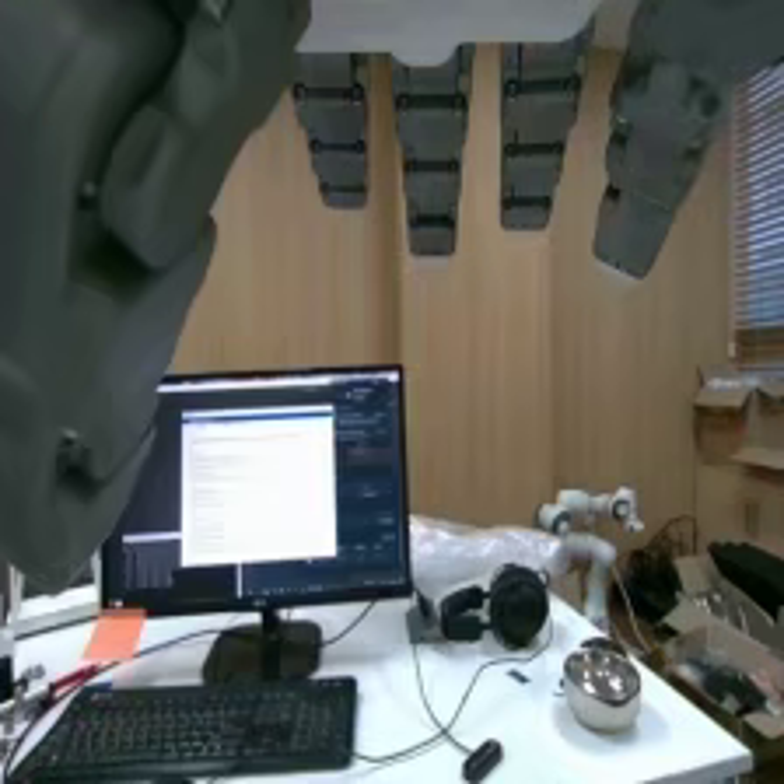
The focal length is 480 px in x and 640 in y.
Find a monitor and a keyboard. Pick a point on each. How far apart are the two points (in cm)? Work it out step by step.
Monitor: pixel (264, 491), depth ~ 88.6 cm
Keyboard: pixel (194, 726), depth ~ 69.7 cm
Offset in the image plane ~ 23.6 cm
Depth offset = 88.6 - 69.7 = 18.9 cm
Total distance = sqrt(offset in the image plane**2 + depth offset**2) = sqrt(23.6**2 + 18.9**2) = 30.2 cm
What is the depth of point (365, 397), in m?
0.921
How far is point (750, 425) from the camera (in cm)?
282.2
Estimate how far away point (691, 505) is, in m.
3.121
